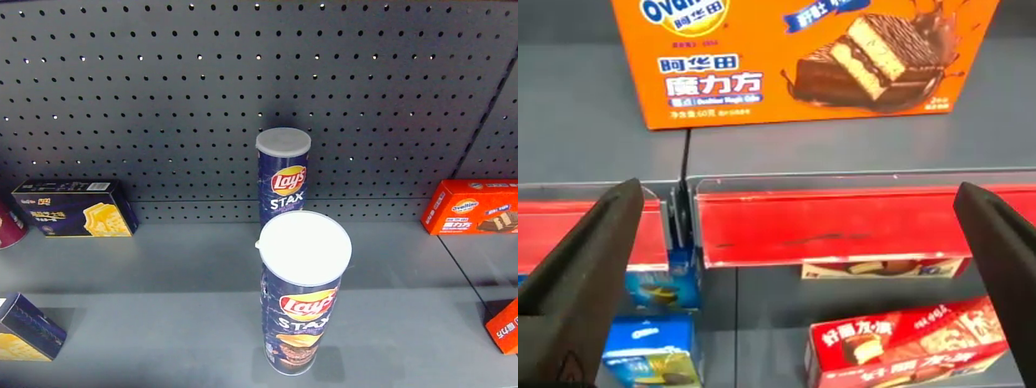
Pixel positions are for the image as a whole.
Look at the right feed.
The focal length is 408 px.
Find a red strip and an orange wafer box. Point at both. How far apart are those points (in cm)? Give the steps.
Red strip: pixel (875, 219), depth: about 21.3 cm
Orange wafer box: pixel (800, 51), depth: about 20.5 cm
Offset across the image: about 9.4 cm
Depth offset = 21.3 - 20.5 = 0.8 cm
Distance = sqrt(offset across the image^2 + depth offset^2) = sqrt(9.4^2 + 0.8^2) = 9.4 cm
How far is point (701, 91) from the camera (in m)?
0.216
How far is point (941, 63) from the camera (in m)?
0.217
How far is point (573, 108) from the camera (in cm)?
24.7
